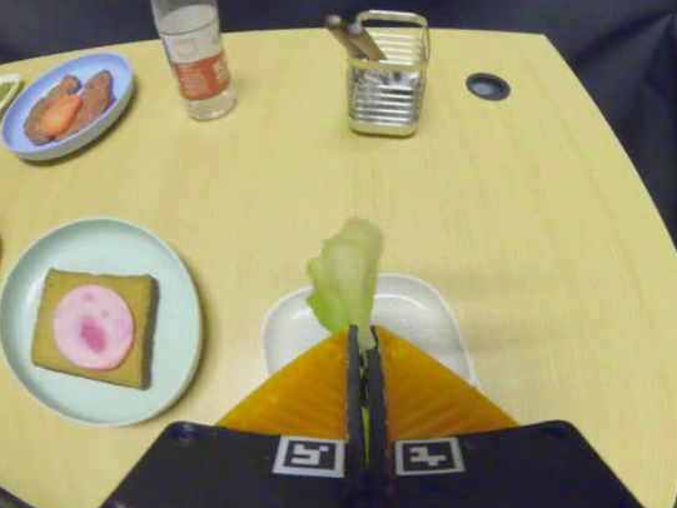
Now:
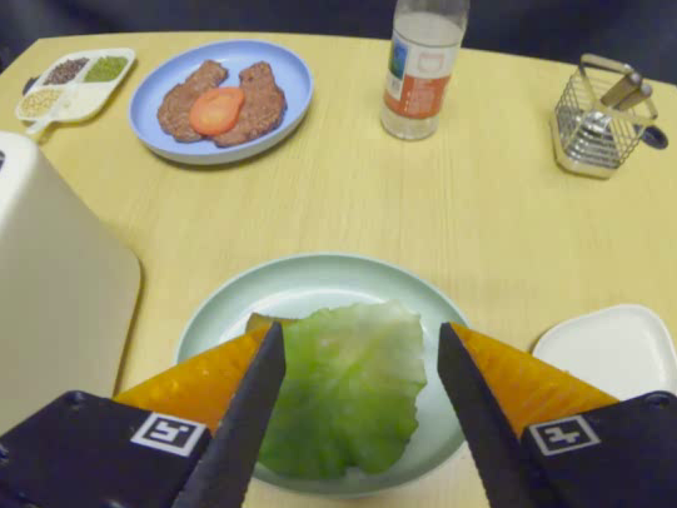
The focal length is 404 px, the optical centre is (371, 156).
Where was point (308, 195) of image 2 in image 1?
[112, 177]
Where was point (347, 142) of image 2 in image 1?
[156, 128]
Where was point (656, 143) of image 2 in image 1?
[493, 94]
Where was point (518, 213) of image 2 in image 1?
[291, 179]
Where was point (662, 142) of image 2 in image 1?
[502, 92]
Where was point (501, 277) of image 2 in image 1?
[254, 241]
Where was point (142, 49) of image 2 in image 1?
[26, 73]
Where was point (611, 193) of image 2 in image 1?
[411, 150]
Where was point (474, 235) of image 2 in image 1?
[238, 202]
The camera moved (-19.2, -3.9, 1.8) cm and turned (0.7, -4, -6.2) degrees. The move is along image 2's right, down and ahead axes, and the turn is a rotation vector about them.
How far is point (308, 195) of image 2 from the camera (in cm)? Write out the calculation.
Same point in image 1: (112, 177)
Lens distortion: too large to triangulate
Estimated depth ~ 36.3 cm
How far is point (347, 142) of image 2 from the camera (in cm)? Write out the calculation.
Same point in image 1: (156, 128)
Lens distortion: too large to triangulate
Estimated depth ~ 41.9 cm
